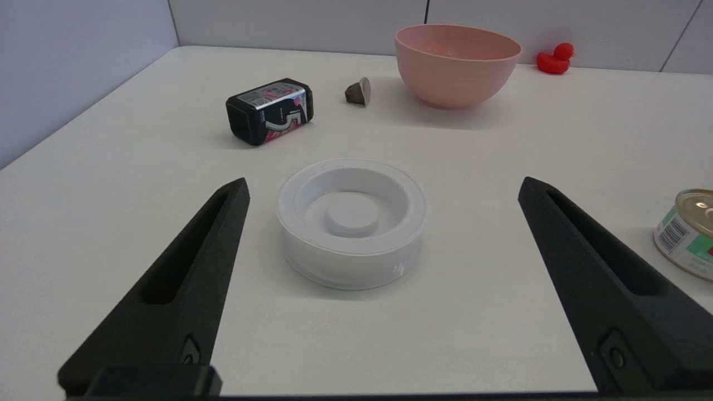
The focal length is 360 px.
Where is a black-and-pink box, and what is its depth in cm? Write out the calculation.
Position in the image: (270, 111)
Edge pixels: (230, 126), (312, 97)
Size in the image = √((312 − 230)² + (126 − 97)²) = 87 px
True size ≈ 9.0 cm
Depth = focal length × true size ÷ size in the image = 360 × 9.0 ÷ 87 = 37.2 cm
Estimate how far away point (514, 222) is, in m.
0.29
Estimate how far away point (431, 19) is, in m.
0.56
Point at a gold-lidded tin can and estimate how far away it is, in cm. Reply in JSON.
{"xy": [687, 231], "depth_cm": 24.8}
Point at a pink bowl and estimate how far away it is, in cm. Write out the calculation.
Position in the image: (456, 65)
Edge pixels: (397, 63), (512, 71)
Size in the image = √((512 − 397)² + (71 − 63)²) = 115 px
True size ≈ 12.8 cm
Depth = focal length × true size ÷ size in the image = 360 × 12.8 ÷ 115 = 40.1 cm
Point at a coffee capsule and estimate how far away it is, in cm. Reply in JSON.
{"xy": [359, 92], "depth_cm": 43.4}
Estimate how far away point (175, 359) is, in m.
0.07
